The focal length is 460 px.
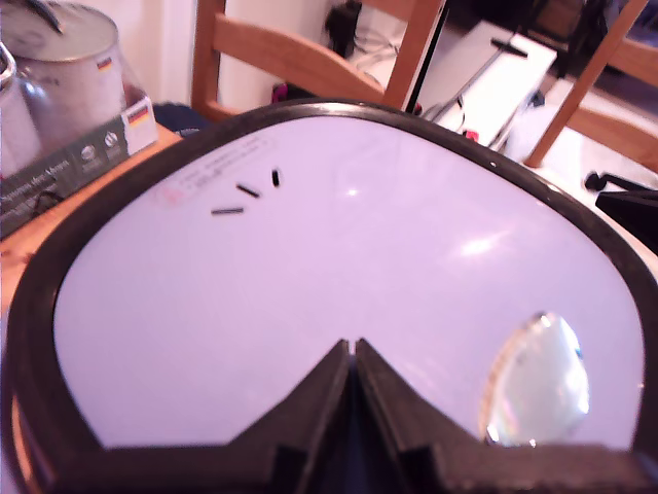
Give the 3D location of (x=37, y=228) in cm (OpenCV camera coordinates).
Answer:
(-25.8, -1.4, 41.0)

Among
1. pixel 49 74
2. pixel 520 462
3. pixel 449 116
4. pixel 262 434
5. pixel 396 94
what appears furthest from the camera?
pixel 449 116

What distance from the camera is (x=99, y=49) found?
39.3 centimetres

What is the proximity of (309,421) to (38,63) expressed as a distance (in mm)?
402

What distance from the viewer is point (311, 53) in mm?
665

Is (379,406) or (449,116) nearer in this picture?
(379,406)

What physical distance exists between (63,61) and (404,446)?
0.415 m

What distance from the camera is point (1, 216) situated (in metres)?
0.381

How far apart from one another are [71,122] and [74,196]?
0.228 ft

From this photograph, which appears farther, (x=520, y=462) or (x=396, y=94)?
(x=396, y=94)

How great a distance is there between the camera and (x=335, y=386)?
0.102 meters

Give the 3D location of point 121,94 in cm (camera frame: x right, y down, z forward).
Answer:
(-19.8, -14.2, 43.9)

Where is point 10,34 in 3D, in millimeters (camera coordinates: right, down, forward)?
(-263, -172, 379)

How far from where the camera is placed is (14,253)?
389 millimetres

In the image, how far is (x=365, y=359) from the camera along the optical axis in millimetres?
115

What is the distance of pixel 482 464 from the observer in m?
0.054

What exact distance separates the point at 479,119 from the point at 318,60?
36.25 inches

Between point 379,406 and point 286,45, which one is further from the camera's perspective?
point 286,45

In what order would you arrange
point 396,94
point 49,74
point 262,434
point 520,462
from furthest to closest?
point 396,94 → point 49,74 → point 262,434 → point 520,462

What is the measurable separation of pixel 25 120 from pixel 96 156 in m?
0.079

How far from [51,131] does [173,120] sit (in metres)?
0.290

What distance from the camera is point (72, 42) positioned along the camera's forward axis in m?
0.389

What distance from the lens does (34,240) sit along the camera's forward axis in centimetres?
40.2
